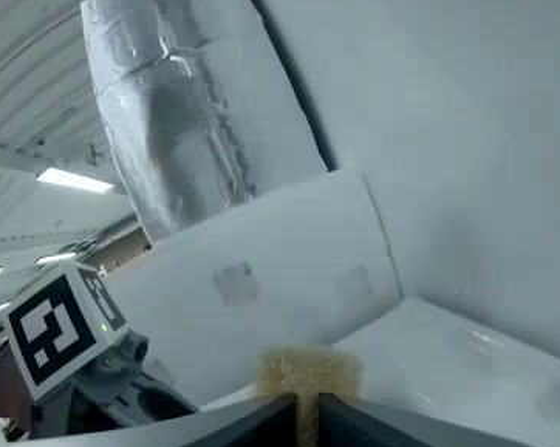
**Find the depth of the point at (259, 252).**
The point at (259, 252) sits 0.345 m from the camera.

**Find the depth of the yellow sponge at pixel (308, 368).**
The yellow sponge at pixel (308, 368) sits 0.101 m from the camera.

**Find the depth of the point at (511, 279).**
The point at (511, 279) sits 0.156 m from the camera.

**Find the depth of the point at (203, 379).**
The point at (203, 379) sits 0.315 m from the camera.

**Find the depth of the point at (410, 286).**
The point at (410, 286) sits 0.334 m from the camera.

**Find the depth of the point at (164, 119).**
The point at (164, 119) sits 0.414 m from the camera.

